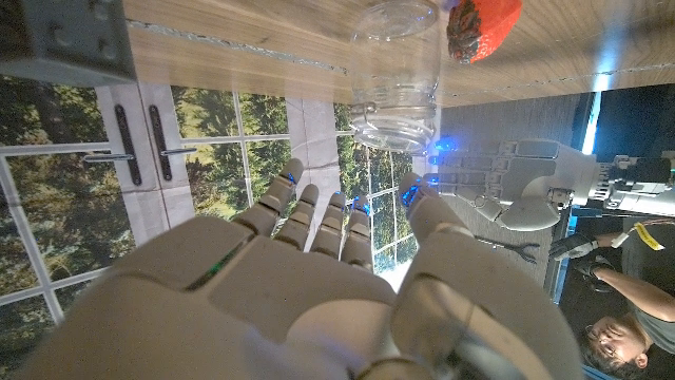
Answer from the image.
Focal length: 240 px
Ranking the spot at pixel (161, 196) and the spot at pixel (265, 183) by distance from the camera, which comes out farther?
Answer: the spot at pixel (265, 183)
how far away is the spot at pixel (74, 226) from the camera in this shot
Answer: 38.8 cm
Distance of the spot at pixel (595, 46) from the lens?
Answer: 27.2 cm
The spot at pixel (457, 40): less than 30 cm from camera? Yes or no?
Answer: yes
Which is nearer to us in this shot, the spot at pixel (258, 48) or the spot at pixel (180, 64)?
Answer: the spot at pixel (258, 48)
